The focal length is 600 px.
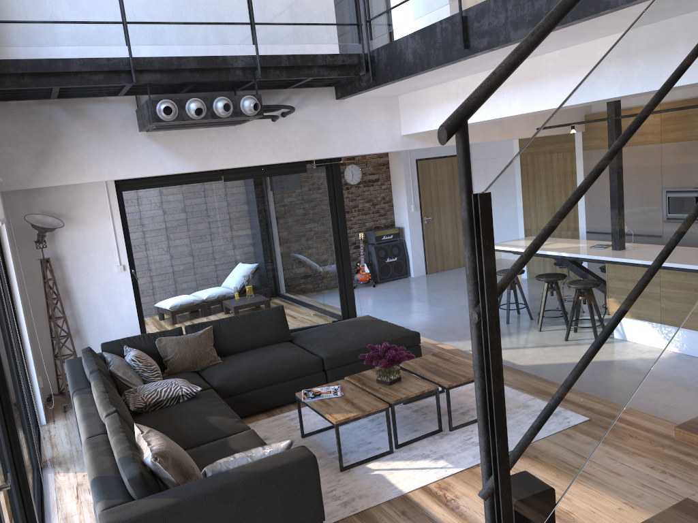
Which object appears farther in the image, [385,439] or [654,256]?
[385,439]

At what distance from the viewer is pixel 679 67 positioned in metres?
1.31

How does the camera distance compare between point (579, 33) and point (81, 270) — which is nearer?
point (579, 33)

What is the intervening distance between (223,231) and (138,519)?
4.87 metres

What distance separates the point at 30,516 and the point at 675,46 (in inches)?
126

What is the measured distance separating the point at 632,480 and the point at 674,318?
249 cm

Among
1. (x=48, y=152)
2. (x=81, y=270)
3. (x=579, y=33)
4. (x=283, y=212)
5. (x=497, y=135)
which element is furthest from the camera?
(x=497, y=135)

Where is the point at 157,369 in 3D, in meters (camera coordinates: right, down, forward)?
(-1.53, 0.79, 4.84)

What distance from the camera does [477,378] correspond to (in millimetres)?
1182

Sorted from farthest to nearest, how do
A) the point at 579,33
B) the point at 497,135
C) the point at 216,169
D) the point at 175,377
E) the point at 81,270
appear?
the point at 497,135
the point at 216,169
the point at 81,270
the point at 175,377
the point at 579,33

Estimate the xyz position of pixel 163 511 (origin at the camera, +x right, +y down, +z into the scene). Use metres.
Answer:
(-0.80, 1.04, 2.61)

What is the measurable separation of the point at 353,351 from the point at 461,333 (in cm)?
239

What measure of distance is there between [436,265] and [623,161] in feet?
33.2

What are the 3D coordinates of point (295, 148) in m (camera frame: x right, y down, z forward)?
(-0.57, -1.30, 6.45)

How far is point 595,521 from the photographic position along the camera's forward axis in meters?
3.12

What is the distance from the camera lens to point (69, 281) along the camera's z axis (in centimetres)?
592

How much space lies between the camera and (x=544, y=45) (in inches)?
180

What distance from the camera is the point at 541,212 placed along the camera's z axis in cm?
116

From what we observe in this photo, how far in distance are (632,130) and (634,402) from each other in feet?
14.0

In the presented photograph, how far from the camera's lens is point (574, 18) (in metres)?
3.72

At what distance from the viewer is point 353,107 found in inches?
265

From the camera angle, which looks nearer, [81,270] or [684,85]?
[684,85]

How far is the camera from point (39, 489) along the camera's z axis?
4067mm
